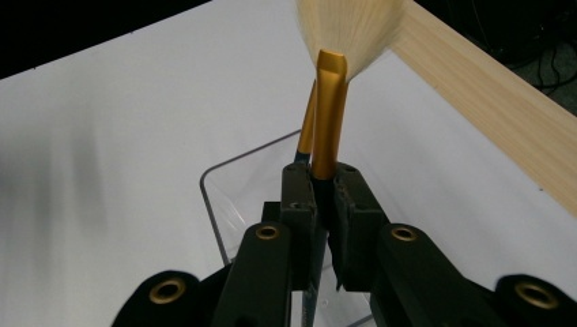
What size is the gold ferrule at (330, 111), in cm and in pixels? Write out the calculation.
Physical size ≈ 3.8 cm
Opposite edges: (327, 179), (333, 53)
Size in pixels = sqrt((333 - 327)^2 + (179 - 53)^2) = 126 px
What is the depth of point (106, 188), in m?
0.268
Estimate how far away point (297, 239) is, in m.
0.077
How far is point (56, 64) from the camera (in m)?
0.378
